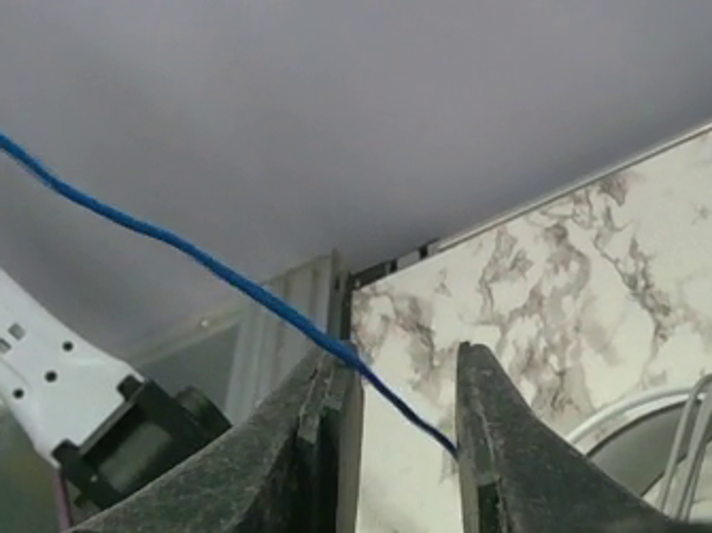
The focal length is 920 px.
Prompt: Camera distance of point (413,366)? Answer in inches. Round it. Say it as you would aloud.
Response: twenty-six inches

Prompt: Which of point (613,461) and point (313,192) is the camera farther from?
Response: point (313,192)

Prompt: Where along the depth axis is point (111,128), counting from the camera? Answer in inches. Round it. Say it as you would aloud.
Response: twenty-nine inches

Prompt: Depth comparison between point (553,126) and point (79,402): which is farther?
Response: point (553,126)

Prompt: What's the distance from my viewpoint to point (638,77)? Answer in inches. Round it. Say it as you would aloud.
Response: twenty-eight inches

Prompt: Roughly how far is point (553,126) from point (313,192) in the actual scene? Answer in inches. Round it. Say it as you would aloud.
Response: eight inches

